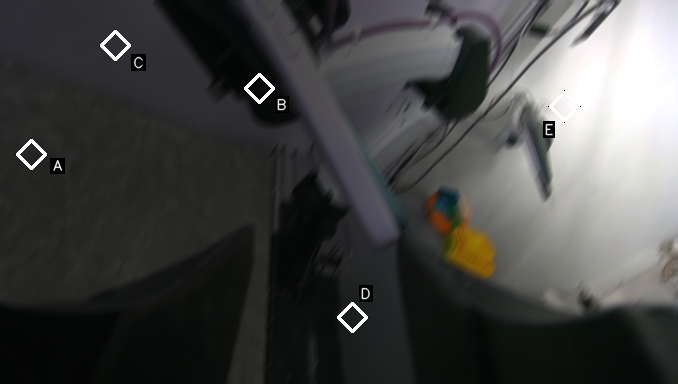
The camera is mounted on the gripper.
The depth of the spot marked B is 184 millimeters.
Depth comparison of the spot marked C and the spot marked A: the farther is the spot marked C.
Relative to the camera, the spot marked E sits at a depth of 1039 millimeters.
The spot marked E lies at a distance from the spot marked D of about 937 millimeters.
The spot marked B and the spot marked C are 616 millimeters apart.
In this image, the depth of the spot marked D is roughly 579 millimeters.
